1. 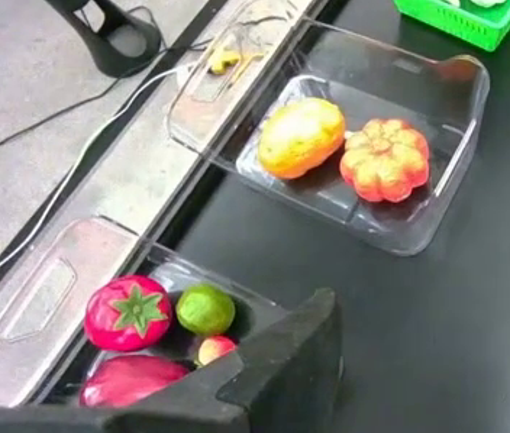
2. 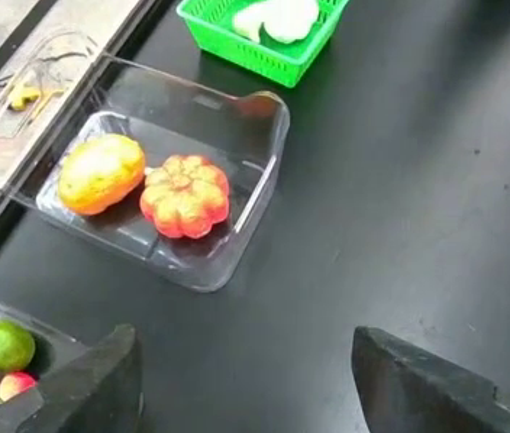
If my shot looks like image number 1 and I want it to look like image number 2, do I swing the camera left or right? Right
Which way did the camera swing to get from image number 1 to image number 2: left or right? Right
